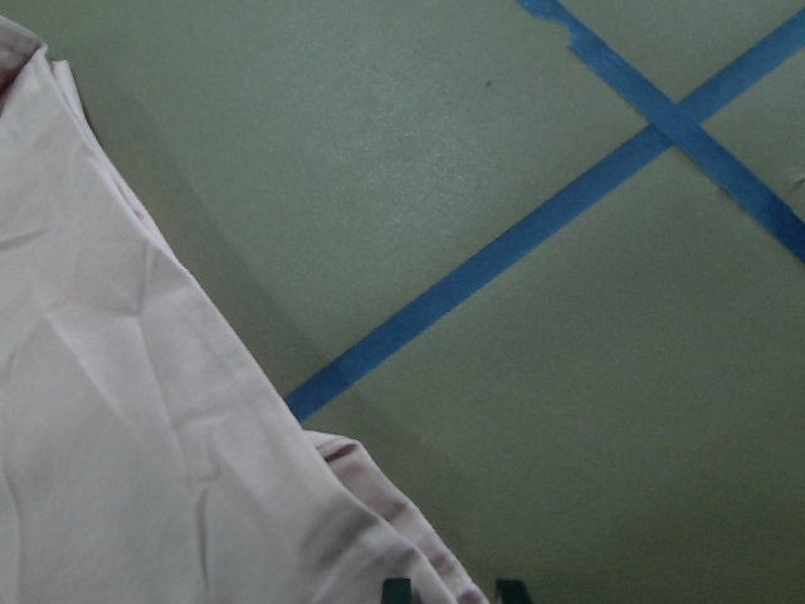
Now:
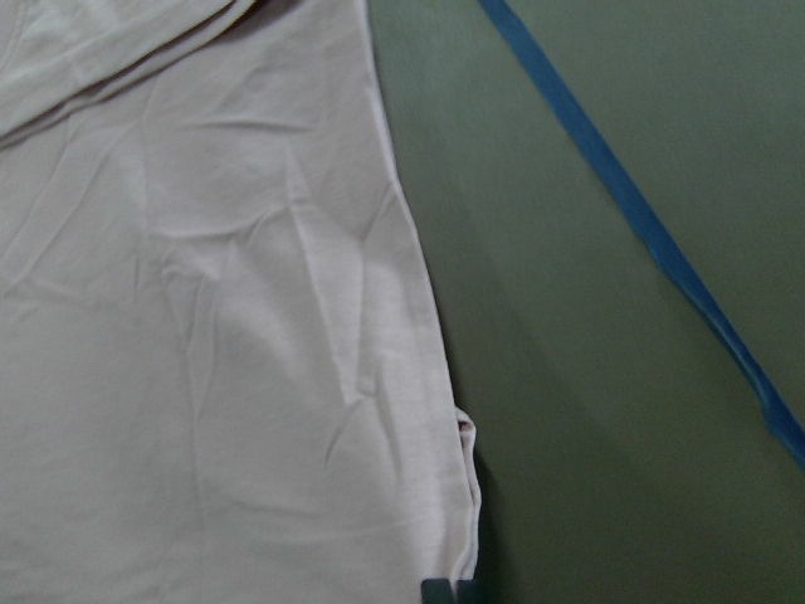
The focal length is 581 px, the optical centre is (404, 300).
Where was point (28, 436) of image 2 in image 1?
out of view
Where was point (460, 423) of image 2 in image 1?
moved
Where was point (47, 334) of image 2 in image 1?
out of view
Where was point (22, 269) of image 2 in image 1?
out of view
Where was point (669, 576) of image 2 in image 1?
out of view
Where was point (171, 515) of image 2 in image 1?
out of view
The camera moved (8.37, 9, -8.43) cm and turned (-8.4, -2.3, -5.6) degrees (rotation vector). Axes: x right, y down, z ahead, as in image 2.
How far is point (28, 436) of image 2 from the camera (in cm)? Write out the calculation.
In image 1: out of view, so can't triangulate
Estimated depth ≈ 25.6 cm
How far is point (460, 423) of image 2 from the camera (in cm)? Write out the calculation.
In image 1: it moved, so can't triangulate
Estimated depth ≈ 21.5 cm
